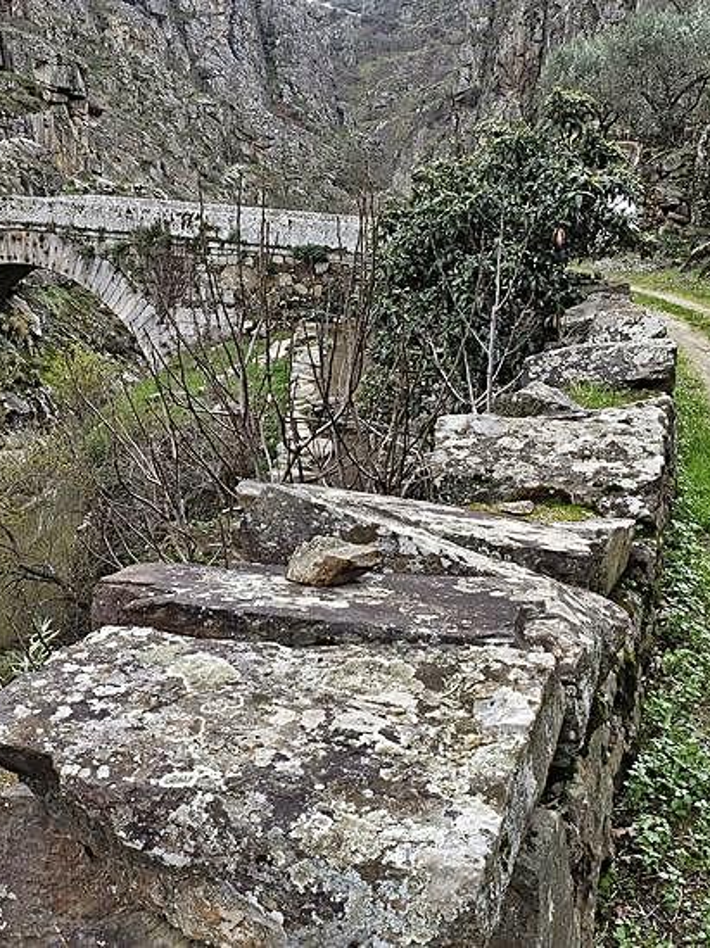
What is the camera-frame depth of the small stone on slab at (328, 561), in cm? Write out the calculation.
Edge pixels: (288, 561), (381, 560)
Physical size parallel to the image plane ≈ 30.7 cm
Size in the image = √((381 − 288)² + (561 − 560)²) = 93 px
Focal length ≈ 830 px
Depth = focal length × physical size ÷ size in the image = 830 × 30.7 ÷ 93 = 274.0 cm
